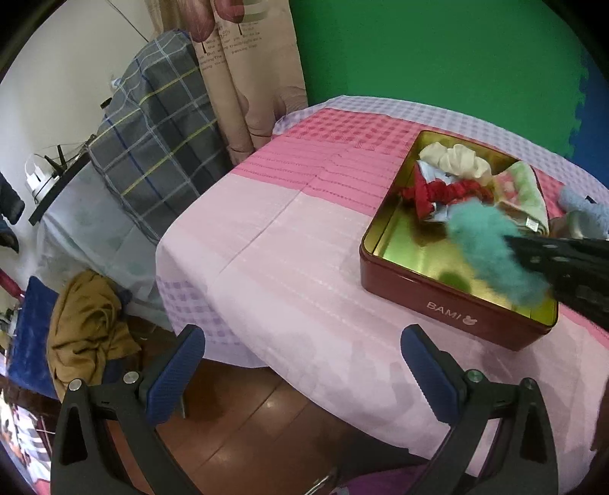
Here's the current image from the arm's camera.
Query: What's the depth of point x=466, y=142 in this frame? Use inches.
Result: 9.0 inches
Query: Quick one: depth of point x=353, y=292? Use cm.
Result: 20.1 centimeters
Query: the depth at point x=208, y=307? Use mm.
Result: 371 millimeters
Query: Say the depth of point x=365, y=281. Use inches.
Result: 7.5 inches
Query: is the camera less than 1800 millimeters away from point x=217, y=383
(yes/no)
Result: yes
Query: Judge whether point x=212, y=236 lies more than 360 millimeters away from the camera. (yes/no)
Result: no
